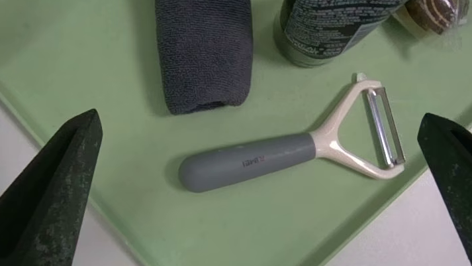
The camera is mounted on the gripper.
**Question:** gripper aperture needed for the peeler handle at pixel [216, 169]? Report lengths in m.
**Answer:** Approximately 0.020 m

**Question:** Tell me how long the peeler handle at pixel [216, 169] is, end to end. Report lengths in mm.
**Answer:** Approximately 86 mm

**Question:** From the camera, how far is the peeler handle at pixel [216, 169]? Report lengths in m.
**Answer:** Approximately 0.255 m

